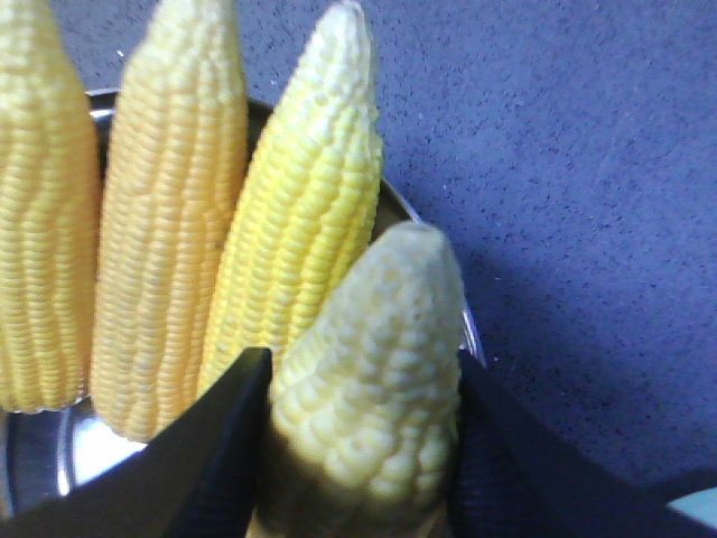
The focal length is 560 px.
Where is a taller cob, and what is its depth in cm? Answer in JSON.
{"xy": [48, 137], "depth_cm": 17.2}
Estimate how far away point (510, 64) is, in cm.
37.2
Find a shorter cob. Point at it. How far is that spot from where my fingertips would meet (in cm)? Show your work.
Where the fingertips would meet: pixel (359, 393), depth ~ 12.0 cm
Shorter cob: pixel (360, 443), depth ~ 9.0 cm
Ahead = object depth - fingertip depth = 9.0 - 12.0 = -3.0 cm
Right of the fingertips ~ 0.0 cm
Down from the fingertips ~ 0.0 cm
Total distance = sqrt(ahead**2 + right**2 + down**2) = sqrt((-3.0)**2 + 0.0**2 + 0.0**2) = 3.0 cm
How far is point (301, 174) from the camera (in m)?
0.162
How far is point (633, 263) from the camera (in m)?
0.323
